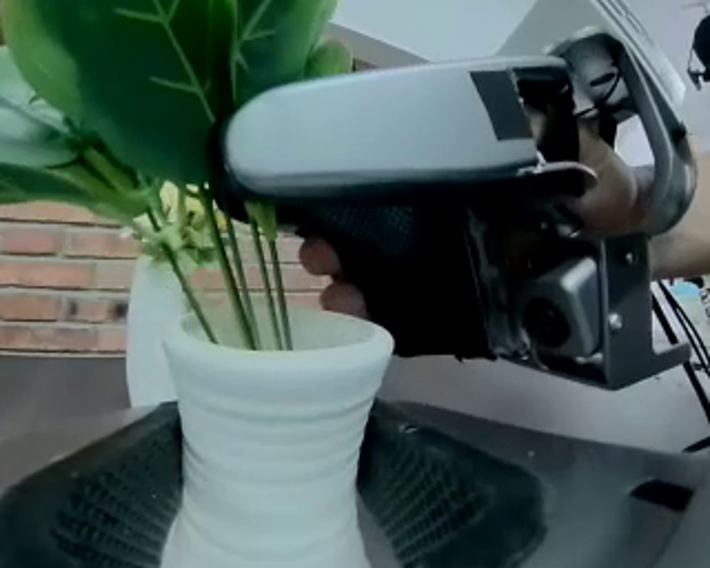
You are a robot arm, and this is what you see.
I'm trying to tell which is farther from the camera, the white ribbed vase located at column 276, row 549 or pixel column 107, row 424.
pixel column 107, row 424
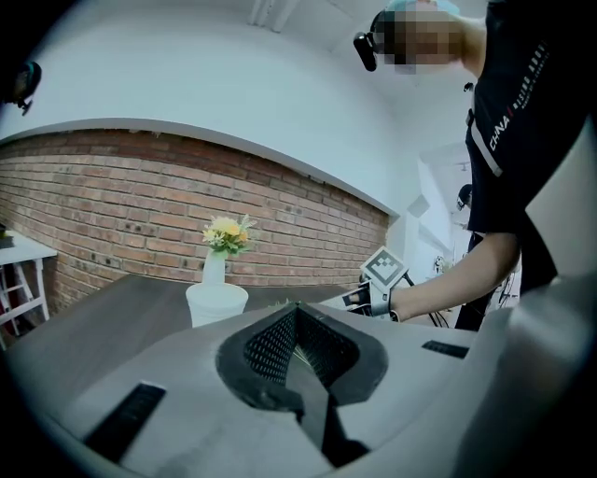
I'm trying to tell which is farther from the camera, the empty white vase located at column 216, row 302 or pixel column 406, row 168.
pixel column 406, row 168
